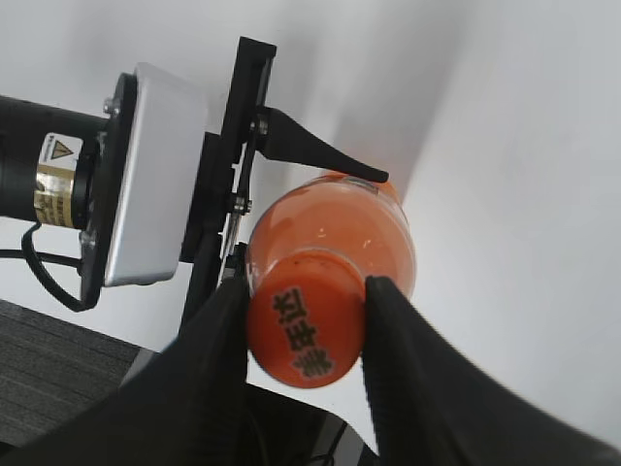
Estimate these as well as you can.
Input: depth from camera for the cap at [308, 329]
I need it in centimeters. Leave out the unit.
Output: 11.0
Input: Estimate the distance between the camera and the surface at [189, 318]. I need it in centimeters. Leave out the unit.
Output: 25.8
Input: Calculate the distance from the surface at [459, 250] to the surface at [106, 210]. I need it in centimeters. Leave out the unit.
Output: 25.0
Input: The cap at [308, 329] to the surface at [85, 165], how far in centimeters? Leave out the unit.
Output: 15.3
